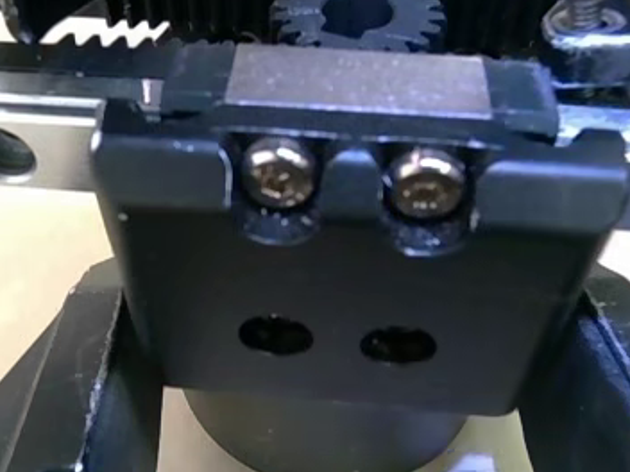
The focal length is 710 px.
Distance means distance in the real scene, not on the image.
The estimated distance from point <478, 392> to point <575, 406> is 1.2cm.
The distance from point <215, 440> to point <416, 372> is 4.3cm.
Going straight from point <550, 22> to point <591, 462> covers 4.1cm.
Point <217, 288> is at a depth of 5.9cm.
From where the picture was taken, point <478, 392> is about 6.7cm away.
